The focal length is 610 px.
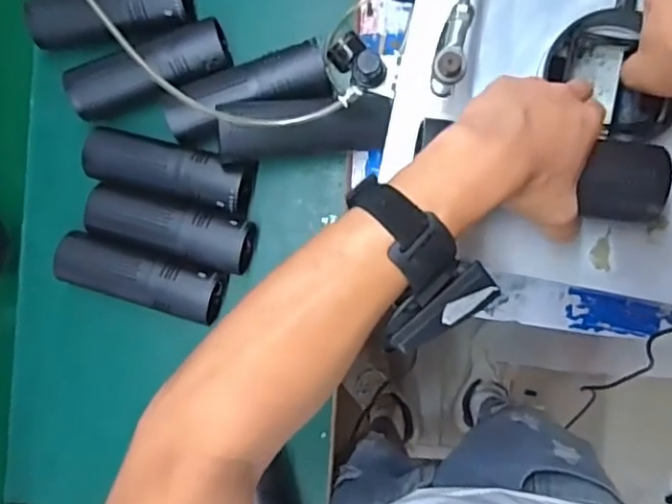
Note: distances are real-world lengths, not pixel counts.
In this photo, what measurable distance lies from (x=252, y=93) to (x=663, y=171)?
352 millimetres

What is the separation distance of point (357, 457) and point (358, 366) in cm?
51.8

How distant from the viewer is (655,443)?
128.1cm

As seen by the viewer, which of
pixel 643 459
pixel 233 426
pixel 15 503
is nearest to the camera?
pixel 233 426

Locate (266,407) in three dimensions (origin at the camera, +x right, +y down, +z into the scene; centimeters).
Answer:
(-3.4, 7.6, 29.8)

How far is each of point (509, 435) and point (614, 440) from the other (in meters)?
0.722

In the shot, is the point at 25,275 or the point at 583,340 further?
the point at 583,340

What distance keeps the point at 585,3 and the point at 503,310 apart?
290 mm

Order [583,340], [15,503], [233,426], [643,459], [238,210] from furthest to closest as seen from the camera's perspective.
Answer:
[643,459], [583,340], [15,503], [238,210], [233,426]

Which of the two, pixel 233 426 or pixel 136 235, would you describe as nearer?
pixel 233 426

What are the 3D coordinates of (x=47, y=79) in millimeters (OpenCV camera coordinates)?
(-315, -188, 655)

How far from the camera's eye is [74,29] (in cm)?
61.4

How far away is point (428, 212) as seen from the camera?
328 millimetres

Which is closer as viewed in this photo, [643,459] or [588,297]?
[588,297]

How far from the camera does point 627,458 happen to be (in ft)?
4.214

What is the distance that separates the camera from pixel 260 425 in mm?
296

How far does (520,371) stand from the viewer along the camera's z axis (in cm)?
131.4

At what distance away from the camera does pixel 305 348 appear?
0.306 meters

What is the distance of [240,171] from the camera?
578 millimetres

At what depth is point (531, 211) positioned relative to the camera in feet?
1.248

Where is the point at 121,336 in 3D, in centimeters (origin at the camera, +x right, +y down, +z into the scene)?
(-25.2, 9.9, 70.5)

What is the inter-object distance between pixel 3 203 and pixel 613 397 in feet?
3.756

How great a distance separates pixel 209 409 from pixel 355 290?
9.3cm
